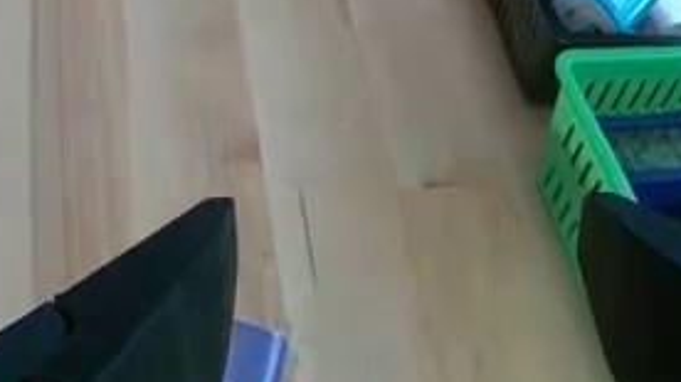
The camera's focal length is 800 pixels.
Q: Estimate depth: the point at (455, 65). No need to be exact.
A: I'd estimate 323 mm.
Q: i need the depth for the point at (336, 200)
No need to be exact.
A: About 276 mm from the camera.
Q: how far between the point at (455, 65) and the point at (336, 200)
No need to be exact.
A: About 86 mm.
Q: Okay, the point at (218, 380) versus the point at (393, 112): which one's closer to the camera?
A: The point at (218, 380) is closer to the camera.
